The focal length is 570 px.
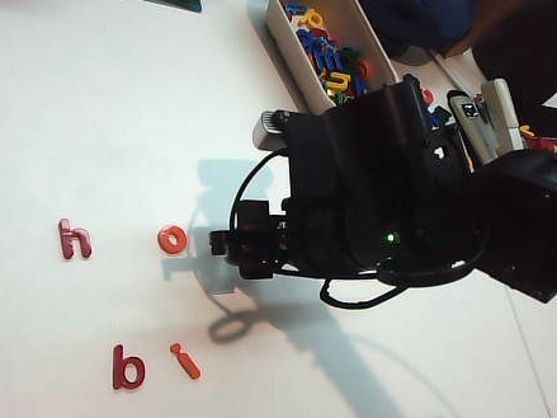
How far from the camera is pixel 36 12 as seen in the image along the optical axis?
524 millimetres

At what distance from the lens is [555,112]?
0.933 meters

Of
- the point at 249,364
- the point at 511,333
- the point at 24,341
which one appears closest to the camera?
the point at 24,341

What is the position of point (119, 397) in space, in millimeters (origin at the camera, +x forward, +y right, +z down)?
(412, -116, 137)

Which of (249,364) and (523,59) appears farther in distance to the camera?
(523,59)

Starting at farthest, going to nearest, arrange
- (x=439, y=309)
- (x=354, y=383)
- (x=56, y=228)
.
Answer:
(x=439, y=309) > (x=354, y=383) > (x=56, y=228)

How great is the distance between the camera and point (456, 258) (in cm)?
30.9

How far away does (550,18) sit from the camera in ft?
2.661

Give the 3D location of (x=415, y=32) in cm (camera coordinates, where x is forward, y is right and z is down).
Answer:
(72.9, 16.8, -21.6)

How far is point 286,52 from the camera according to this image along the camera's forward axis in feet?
2.107

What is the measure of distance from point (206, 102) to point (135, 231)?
0.169 m

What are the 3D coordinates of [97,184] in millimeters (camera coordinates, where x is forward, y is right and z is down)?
(479, -152, -20)

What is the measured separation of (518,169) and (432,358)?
332 mm

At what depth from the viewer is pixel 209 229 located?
517mm

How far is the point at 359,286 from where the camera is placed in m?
0.575

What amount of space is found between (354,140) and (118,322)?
0.230 meters

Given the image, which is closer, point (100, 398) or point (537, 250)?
point (537, 250)

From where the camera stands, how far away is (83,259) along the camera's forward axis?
0.444 metres

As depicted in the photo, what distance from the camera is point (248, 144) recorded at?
0.585m

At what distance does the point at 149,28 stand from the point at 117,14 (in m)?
0.032

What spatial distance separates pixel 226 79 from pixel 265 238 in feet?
0.820

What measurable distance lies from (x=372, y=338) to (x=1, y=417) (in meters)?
0.331

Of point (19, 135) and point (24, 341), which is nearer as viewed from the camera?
point (24, 341)
